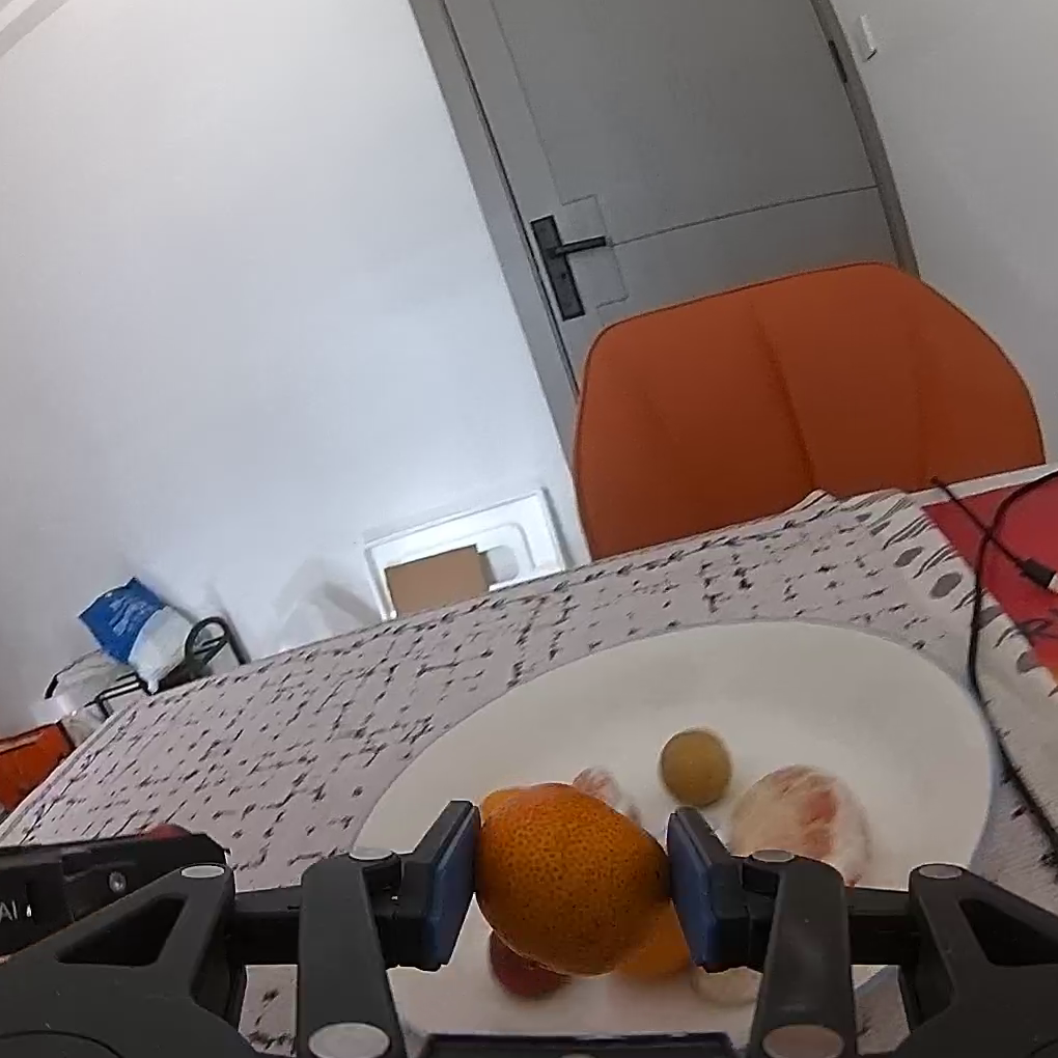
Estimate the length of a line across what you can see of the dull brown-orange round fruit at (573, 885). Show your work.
Real size: about 3.2 cm
Edge pixels: (481, 832), (649, 930)
Size in pixels = sqrt((649 - 481)^2 + (930 - 832)^2) = 194 px
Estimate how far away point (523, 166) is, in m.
1.452
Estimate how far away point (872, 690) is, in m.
0.254
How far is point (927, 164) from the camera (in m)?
1.193
